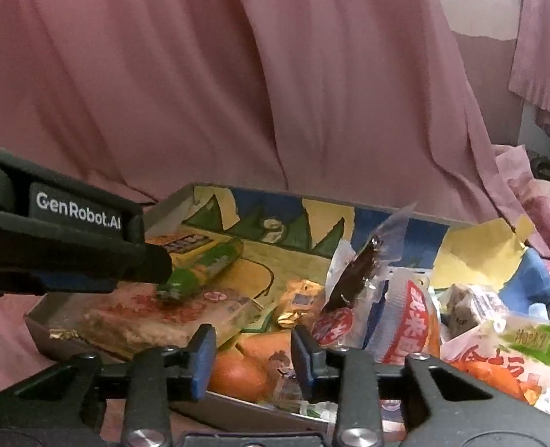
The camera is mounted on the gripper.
In this picture, how far from the camera is point 161,369? Reply in plain English.
=> It's 8.1cm away.
What's the distance from my viewpoint to point 180,161? Reply in plain English.
=> Roughly 44.1cm from the viewpoint.
Which object lies further away from the lens, point 164,195 or point 336,171? Reply in plain English.
=> The farther one is point 336,171.
Determine whether point 190,12 is located at a distance greater than 68cm from the camera.
=> No.
How far into the scene is point 150,413, counting from the camera? Reply in plain English.
=> Approximately 6.1cm.
Please compute the straight-line distance between point 463,84 and point 150,413. Reply in plain English.
=> Just about 50.5cm.
